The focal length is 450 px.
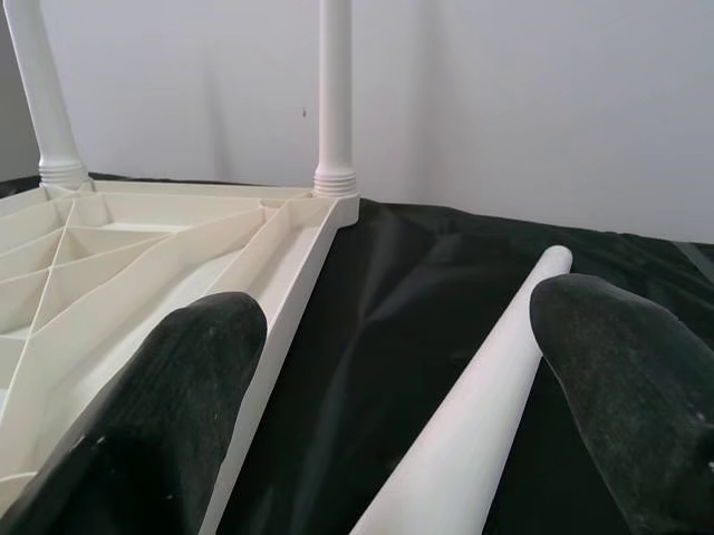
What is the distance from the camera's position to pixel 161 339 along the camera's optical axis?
0.07m

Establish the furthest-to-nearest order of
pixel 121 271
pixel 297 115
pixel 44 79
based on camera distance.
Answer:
pixel 297 115 > pixel 44 79 > pixel 121 271

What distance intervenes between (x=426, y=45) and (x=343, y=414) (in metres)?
0.45

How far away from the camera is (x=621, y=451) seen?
0.07 m

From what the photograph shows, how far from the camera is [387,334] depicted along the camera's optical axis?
0.28 meters

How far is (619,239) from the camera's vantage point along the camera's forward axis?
440 mm

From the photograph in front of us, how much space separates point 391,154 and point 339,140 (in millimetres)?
137

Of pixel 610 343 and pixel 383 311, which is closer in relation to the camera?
pixel 610 343

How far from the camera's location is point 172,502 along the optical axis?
0.06 m

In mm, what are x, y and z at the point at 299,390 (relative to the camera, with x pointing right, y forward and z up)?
(-29, 227, -66)

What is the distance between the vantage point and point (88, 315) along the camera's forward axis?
24.6 cm

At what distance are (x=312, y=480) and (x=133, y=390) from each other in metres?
0.13

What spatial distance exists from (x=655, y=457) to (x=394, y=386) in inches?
7.03

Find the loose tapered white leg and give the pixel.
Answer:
(469, 411)

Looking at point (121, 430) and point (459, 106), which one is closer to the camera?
point (121, 430)

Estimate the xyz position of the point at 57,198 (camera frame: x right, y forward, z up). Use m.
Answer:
(-0.289, 0.430, 0.059)

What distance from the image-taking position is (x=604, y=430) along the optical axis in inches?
2.81

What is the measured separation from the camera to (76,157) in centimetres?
44.7
